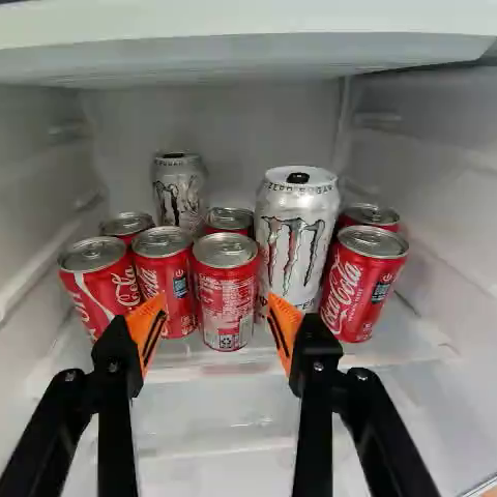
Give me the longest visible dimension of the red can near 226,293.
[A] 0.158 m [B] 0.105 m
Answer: B
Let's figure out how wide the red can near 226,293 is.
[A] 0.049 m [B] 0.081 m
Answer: A
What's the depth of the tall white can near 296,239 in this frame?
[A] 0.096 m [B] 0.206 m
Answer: B
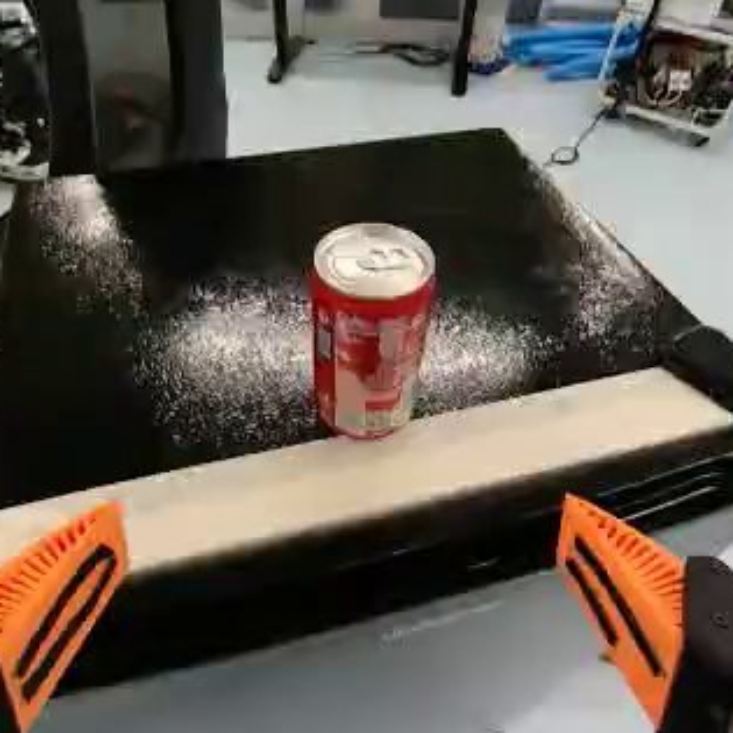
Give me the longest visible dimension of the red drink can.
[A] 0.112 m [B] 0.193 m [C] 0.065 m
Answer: A
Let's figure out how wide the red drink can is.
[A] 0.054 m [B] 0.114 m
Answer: A
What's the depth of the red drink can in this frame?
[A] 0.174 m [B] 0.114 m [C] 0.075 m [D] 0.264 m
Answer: D
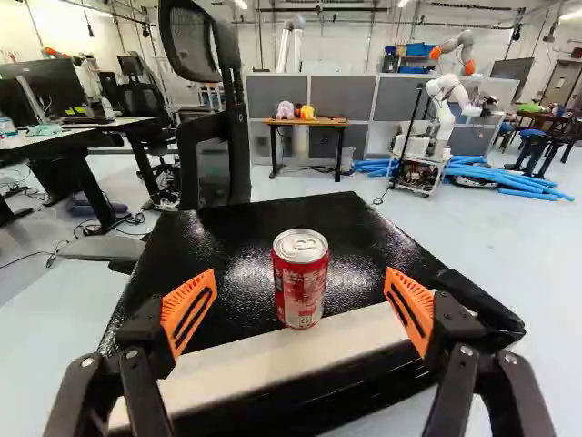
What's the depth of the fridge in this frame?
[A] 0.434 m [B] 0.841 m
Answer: A
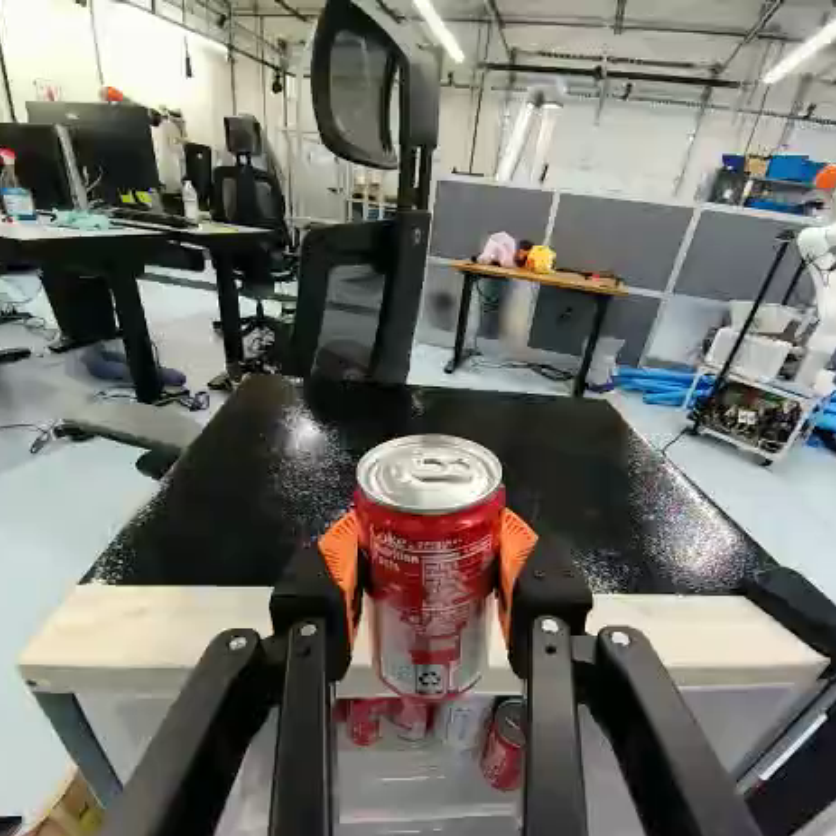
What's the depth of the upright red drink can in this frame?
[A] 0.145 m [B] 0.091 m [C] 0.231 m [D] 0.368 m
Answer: A
